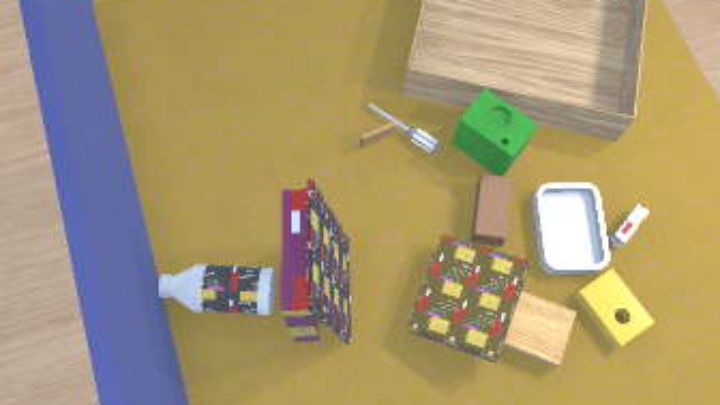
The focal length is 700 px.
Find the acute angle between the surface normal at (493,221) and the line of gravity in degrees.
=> 0
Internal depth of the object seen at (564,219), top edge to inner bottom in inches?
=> 0.7
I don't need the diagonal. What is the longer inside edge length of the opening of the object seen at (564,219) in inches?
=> 4.4
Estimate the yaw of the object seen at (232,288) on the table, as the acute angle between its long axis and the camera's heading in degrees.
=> 90
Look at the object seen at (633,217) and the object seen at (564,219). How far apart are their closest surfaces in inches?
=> 0.4
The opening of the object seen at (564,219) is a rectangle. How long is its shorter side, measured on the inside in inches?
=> 3.0
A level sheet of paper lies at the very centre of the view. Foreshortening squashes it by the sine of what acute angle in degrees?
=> 70
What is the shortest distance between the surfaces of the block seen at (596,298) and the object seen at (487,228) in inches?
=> 4.6
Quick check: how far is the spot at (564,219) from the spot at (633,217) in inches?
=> 3.6
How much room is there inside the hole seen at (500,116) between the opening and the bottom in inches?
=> 0.3
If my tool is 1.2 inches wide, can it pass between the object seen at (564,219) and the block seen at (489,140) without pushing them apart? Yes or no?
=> Yes
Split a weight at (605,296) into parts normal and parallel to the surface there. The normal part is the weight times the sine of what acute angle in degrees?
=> 89
